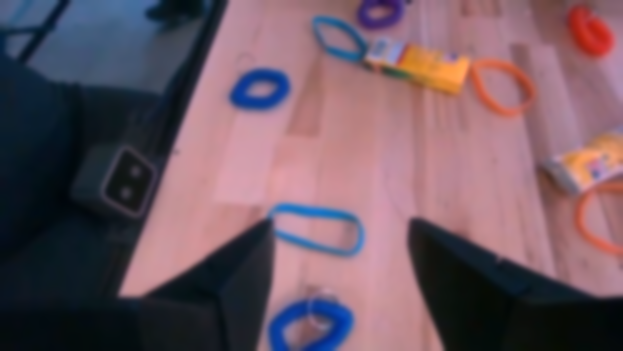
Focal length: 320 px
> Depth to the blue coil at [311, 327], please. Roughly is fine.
216 millimetres
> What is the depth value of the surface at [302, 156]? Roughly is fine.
278 millimetres
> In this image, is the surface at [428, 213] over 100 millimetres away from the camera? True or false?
true
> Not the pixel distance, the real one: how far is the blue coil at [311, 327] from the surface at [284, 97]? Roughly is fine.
204 millimetres
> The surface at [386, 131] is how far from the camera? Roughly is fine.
285 millimetres
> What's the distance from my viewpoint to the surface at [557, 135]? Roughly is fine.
273 millimetres
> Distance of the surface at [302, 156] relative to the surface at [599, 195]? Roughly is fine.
240 millimetres
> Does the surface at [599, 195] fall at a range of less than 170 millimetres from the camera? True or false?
false
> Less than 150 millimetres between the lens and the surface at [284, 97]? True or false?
false
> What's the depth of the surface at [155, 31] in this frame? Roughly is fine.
1590 millimetres
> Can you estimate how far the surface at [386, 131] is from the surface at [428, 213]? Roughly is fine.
82 millimetres
